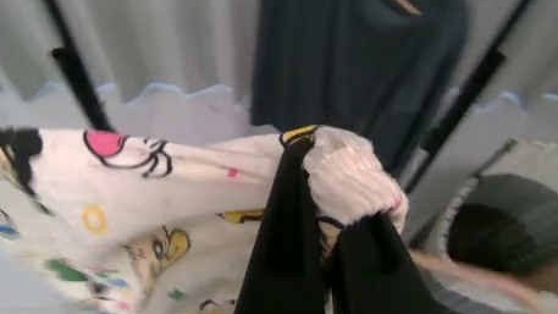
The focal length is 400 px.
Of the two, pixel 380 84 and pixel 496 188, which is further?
pixel 496 188

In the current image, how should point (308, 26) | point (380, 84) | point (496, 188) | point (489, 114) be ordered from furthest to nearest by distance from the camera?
point (489, 114), point (496, 188), point (308, 26), point (380, 84)

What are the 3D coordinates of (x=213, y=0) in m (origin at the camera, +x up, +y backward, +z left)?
(0.479, -1.216, 0.201)

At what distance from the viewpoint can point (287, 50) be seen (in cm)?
73.9

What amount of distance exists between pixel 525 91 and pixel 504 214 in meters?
0.72

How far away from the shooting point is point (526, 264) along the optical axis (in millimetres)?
1120

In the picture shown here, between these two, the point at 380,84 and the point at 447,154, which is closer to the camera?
the point at 380,84

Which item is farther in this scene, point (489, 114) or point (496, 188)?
point (489, 114)

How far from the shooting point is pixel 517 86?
1.59m

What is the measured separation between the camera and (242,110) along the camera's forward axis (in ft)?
4.93

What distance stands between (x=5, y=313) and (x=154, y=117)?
29.42 inches

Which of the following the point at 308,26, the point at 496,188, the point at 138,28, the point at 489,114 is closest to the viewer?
the point at 308,26

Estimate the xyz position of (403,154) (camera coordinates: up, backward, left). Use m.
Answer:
(0.003, -0.587, -0.185)

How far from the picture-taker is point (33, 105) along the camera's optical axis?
1.42 metres

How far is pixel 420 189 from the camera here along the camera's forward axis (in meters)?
1.38

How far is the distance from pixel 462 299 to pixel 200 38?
1087 mm

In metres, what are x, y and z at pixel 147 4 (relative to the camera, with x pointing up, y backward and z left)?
(0.470, -1.220, 0.405)

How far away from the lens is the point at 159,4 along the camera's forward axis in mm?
1215

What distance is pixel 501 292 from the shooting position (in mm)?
757

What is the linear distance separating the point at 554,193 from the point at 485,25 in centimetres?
62.1

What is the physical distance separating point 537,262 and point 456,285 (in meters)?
0.45

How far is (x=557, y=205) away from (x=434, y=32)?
2.862ft

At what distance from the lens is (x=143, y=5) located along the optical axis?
122.5cm
